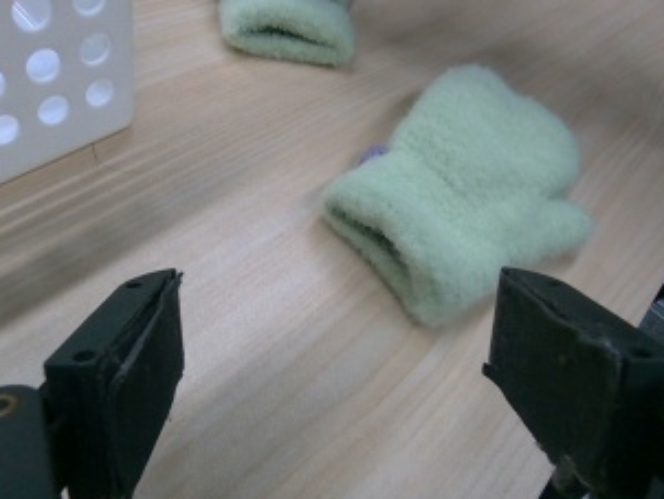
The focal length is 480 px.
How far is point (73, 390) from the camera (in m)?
0.062
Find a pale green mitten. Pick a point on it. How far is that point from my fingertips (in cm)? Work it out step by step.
Where the fingertips would meet: pixel (341, 295), depth ≈ 11.4 cm
Pale green mitten: pixel (451, 209), depth ≈ 16.0 cm
Forward = object depth - fingertip depth = 16.0 - 11.4 = 4.6 cm
Right of the fingertips ≈ 4.1 cm
Down from the fingertips ≈ -2.6 cm
Straight-line distance = √(forward² + right² + down²) = √(4.6² + 4.1² + (-2.6)²) = 6.7 cm
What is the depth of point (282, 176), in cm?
17.5
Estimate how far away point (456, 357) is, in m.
0.152
